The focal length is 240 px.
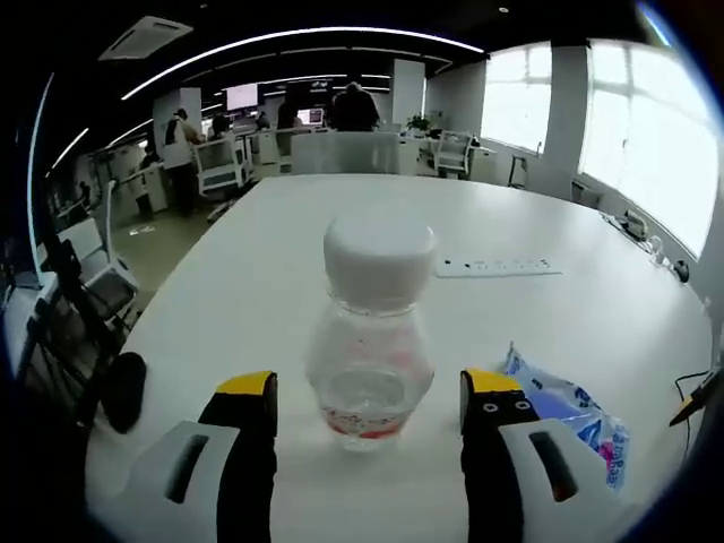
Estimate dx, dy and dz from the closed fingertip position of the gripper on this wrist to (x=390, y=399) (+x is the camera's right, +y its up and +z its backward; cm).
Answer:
(1.1, -0.1, 4.0)

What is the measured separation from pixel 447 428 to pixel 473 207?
0.575 meters

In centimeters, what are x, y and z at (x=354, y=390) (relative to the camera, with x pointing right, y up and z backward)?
(-0.5, -4.5, -8.0)

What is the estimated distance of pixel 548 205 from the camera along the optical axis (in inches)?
29.73

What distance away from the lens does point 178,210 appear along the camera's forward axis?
102.29 inches

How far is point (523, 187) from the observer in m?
2.550

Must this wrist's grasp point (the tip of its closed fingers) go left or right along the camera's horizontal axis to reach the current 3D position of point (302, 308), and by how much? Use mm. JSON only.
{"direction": "left", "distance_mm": 78}

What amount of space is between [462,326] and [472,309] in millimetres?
37

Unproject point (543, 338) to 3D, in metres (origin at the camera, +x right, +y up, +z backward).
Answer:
(0.225, -0.090, -0.239)

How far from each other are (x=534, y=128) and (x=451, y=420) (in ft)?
11.958

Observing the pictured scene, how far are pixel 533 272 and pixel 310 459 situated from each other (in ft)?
1.417

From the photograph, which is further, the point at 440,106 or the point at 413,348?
the point at 440,106

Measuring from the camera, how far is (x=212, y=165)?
1.889 m

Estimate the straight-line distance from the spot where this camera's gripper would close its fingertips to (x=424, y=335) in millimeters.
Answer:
144

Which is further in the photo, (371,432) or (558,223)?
(558,223)

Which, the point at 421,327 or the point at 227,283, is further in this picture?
the point at 227,283

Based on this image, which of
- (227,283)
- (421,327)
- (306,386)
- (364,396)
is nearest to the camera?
(364,396)

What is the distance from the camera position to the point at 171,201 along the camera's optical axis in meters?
2.564

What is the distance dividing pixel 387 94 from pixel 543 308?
6.077m

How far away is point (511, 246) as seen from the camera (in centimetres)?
43.0

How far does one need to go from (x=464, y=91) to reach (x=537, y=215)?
4801 millimetres

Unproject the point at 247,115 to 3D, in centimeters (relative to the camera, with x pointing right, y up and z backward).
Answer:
(-167.1, 209.5, -247.0)

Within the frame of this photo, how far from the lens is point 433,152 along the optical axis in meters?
2.835

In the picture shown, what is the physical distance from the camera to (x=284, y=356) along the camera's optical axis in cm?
22.0

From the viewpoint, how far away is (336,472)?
5.18 inches

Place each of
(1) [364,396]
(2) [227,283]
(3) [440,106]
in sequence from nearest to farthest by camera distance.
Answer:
(1) [364,396] → (2) [227,283] → (3) [440,106]

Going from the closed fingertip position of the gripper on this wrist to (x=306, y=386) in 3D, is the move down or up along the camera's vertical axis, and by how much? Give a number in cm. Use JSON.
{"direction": "down", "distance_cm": 5.7}
